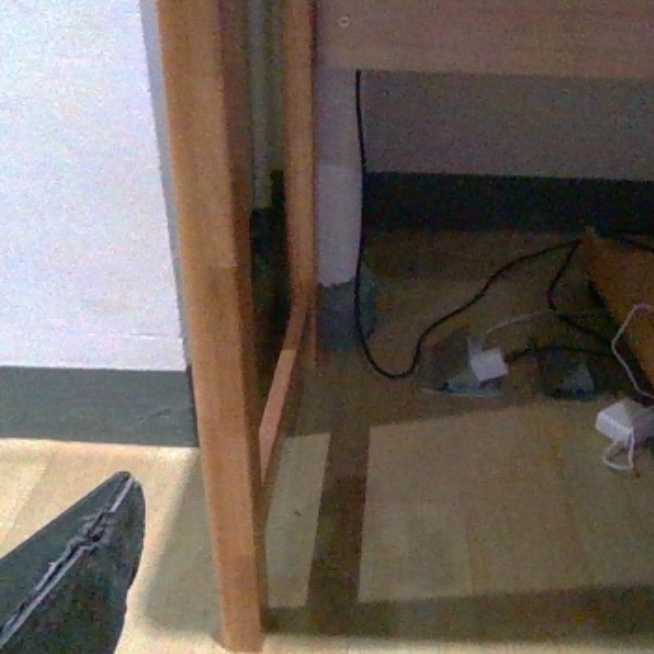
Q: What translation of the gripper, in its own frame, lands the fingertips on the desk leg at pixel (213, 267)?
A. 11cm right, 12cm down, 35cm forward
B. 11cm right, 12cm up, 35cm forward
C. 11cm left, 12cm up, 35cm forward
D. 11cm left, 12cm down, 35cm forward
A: D. 11cm left, 12cm down, 35cm forward
